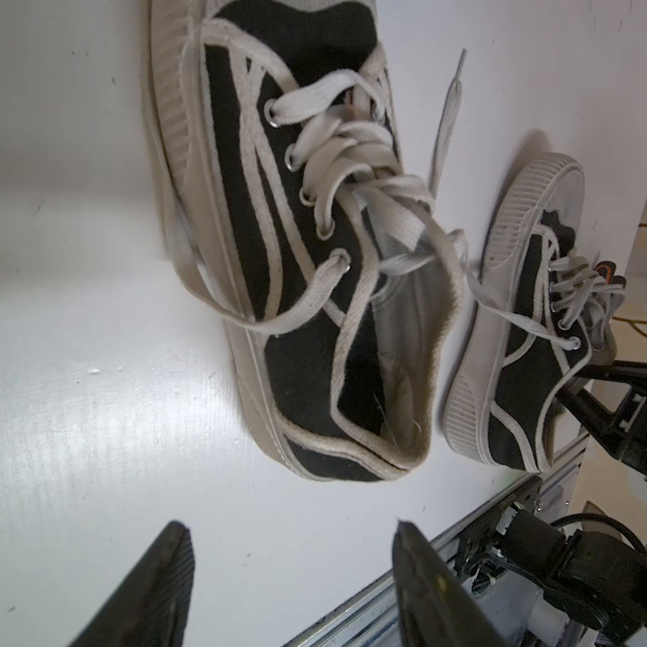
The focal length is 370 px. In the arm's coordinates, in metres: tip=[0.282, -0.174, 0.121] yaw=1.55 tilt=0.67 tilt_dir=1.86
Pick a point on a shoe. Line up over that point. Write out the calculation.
Shoe: pixel (311, 236)
Going straight down, the gripper lands at: (158, 393)
Error right in the picture ≈ 0.044 m
Error up in the picture ≈ 0.069 m
Picture right, in the arm's axes = (cos(yaw), sin(yaw)) = (cos(1.55), sin(1.55)) = (0.021, 1.000)
Picture up, in the arm's axes = (-sin(yaw), cos(yaw)) = (-1.000, 0.021)
Move = error right × picture right + error up × picture up = 0.044 × (0.021, 1.000) + 0.069 × (-1.000, 0.021) = (-0.068, 0.045) m
Target = tip + move = (0.282, -0.174) + (-0.068, 0.045) = (0.214, -0.129) m
Length of the move = √((-0.068)² + 0.045²) = 0.082 m
Already lined up (within 0.02 m)? 0.082 ≥ 0.02, so no
